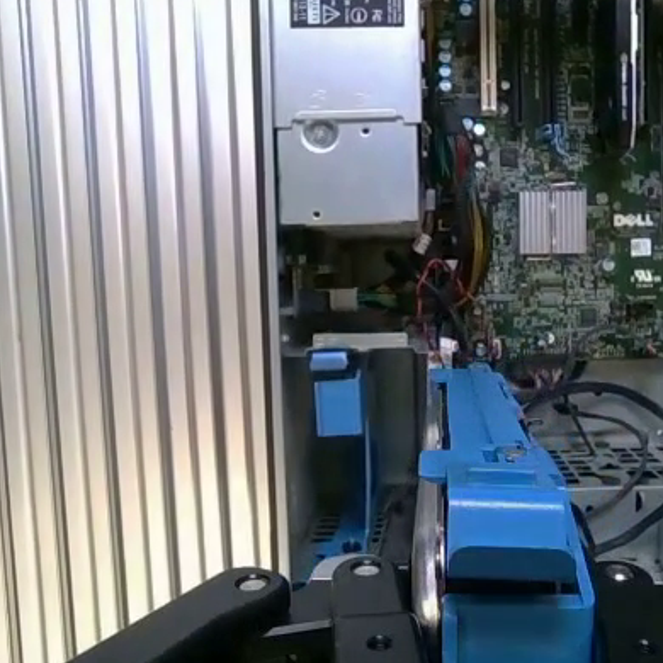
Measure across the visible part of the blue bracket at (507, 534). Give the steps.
Actual size: about 2.0 cm
Edges: (446, 541), (574, 528)
Size in pixels = sqrt((574 - 446)^2 + (541 - 528)^2) = 129 px
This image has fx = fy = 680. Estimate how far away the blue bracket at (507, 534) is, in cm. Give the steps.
Distance = focal length * actual size / size in pixels = 680 * 2.0 / 129 = 10.5 cm
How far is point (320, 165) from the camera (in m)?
0.307
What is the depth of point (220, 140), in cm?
47.8
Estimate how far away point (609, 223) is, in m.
0.455
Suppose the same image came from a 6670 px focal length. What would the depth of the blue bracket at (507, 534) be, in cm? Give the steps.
Distance = focal length * actual size / size in pixels = 6670 * 2.0 / 129 = 103.4 cm
